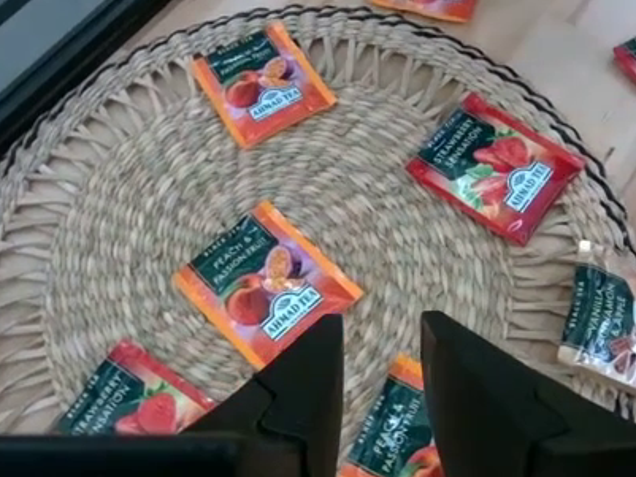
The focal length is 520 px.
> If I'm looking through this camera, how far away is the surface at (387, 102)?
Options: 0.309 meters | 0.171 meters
0.309 meters
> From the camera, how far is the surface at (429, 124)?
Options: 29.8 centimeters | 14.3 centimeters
29.8 centimeters
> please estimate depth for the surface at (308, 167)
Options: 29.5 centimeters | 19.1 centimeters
29.5 centimeters
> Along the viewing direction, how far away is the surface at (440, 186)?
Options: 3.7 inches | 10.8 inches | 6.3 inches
10.8 inches
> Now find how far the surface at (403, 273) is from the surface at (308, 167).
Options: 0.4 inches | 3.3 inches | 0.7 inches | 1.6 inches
3.3 inches
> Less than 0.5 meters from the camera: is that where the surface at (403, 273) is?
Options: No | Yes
Yes
